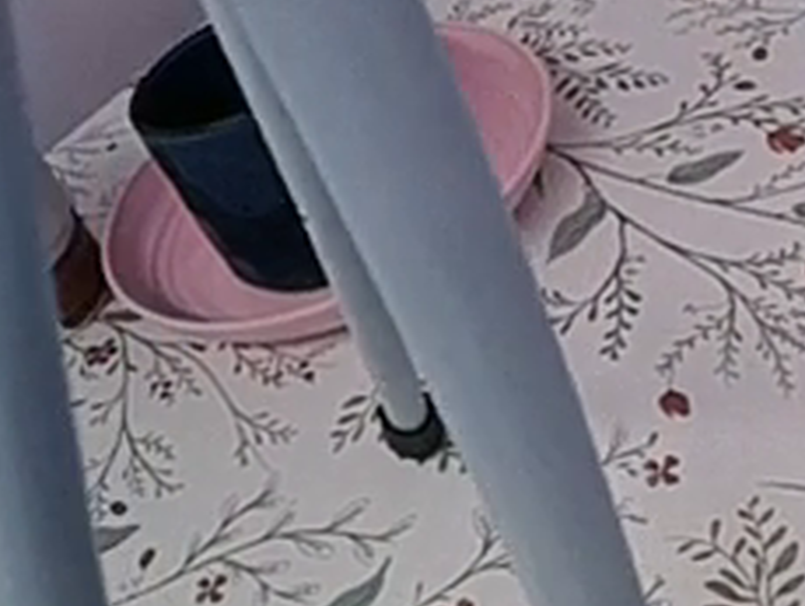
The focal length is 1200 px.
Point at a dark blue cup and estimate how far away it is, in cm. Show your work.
Position in the image: (264, 257)
Endpoints: (164, 57), (271, 290)
Size in pixels = √((271 − 164)² + (290 − 57)²) = 256 px
Physical size ≈ 10.2 cm
Distance = focal length × physical size / size in pixels = 1200 × 10.2 / 256 = 47.8 cm
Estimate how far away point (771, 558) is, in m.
0.302
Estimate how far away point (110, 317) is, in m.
0.517
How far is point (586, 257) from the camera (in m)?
0.409
